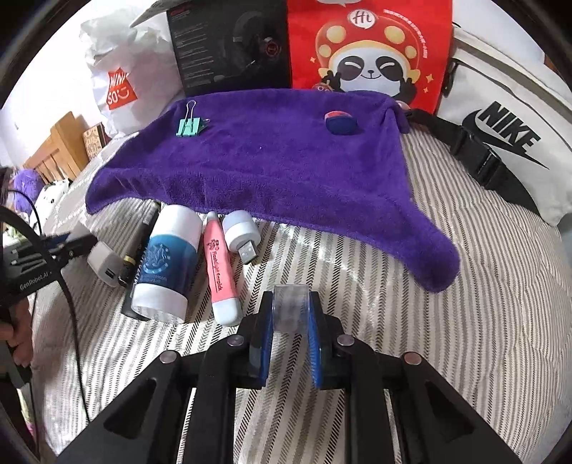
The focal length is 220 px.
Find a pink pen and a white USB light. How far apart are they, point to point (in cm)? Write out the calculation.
Pink pen: at (221, 271), depth ≈ 13.2 cm
White USB light: at (240, 234), depth ≈ 13.4 cm
Offset in the image plane ≈ 2.6 cm
Depth offset = 13.4 − 13.2 = 0.2 cm
Straight-line distance = √(offset in the image plane² + depth offset²) = √(2.6² + 0.2²) = 2.6 cm
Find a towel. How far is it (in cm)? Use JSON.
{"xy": [272, 168], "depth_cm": 19.6}
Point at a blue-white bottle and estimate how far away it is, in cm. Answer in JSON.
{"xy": [166, 264], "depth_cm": 11.4}
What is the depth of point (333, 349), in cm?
7.7
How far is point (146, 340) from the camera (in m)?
0.116
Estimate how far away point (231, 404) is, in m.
0.052
